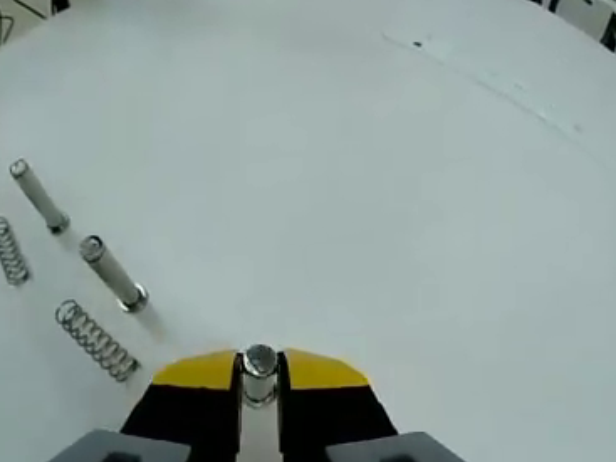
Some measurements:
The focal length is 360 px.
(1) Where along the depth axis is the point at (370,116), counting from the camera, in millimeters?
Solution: 282mm
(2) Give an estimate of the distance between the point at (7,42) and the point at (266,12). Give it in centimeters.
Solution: 40.7cm
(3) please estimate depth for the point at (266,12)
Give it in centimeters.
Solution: 38.8cm
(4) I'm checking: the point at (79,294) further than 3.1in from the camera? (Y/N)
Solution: Y
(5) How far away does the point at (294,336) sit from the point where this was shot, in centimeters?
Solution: 17.7cm
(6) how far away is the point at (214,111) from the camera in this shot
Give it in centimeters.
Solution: 26.7cm
